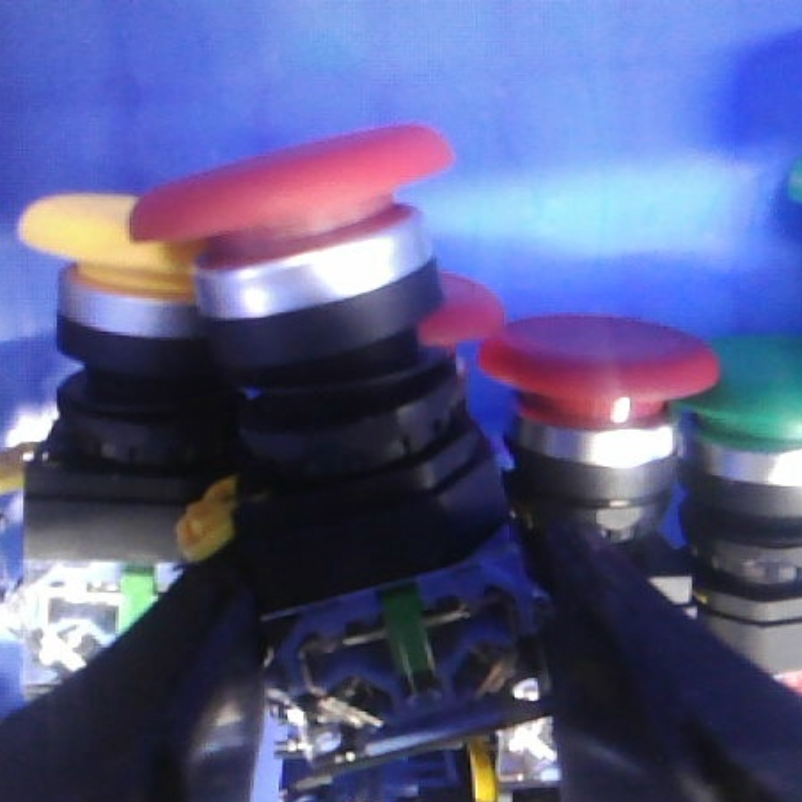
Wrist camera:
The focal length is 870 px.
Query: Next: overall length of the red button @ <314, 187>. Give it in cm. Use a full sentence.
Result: The real-world length of the red button @ <314, 187> comes to approximately 3.8 centimeters.
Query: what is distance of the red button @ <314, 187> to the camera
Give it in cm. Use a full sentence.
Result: The z-distance from the camera to the red button @ <314, 187> is 9.5 centimeters.
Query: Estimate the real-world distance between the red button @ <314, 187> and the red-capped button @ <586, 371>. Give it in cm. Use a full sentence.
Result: A straight line from the red button @ <314, 187> to the red-capped button @ <586, 371> would be 5.3 centimeters long.
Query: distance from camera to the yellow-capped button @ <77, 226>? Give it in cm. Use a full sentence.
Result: The range from the camera to the yellow-capped button @ <77, 226> is 11.7 centimeters.
